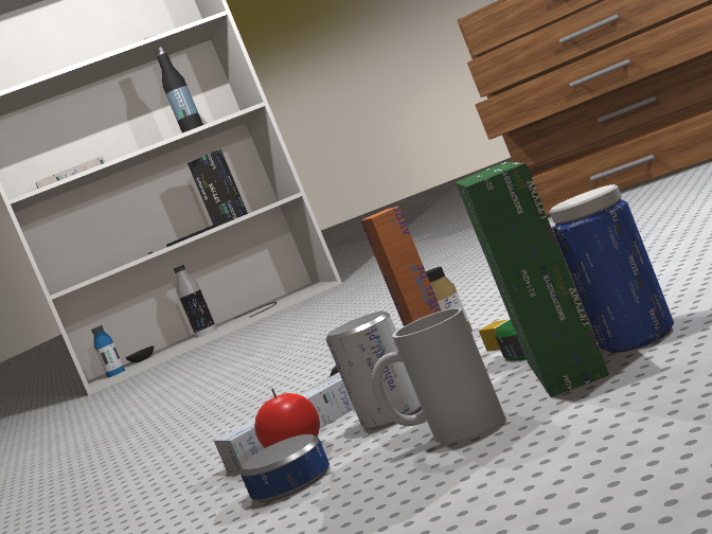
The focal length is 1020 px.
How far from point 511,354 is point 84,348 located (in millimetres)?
1873

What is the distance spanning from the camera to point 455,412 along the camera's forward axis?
93.1 centimetres

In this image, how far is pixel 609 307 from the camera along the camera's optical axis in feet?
3.263

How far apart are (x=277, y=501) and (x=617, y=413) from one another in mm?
332

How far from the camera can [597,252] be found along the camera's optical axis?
98.6 centimetres

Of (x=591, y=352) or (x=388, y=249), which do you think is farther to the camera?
(x=388, y=249)

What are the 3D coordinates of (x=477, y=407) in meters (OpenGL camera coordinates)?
(0.110, -0.127, -0.933)

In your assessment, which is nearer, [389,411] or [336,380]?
[389,411]

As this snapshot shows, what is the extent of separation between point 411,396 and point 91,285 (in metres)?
1.868

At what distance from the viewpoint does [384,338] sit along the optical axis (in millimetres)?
1076

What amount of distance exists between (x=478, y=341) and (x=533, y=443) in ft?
1.555

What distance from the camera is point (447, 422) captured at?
0.936 meters

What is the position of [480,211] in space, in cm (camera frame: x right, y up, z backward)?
(11.3, 5.1, -93.6)

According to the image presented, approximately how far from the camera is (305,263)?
9.628 ft

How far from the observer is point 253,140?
291.2cm

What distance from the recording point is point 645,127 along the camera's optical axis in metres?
2.697

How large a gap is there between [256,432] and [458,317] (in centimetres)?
29.5

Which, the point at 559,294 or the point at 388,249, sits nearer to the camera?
the point at 559,294

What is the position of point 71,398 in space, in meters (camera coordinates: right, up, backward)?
(-0.727, -0.337, -2.589)

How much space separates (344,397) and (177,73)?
64.30 inches

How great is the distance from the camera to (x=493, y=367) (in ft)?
3.789
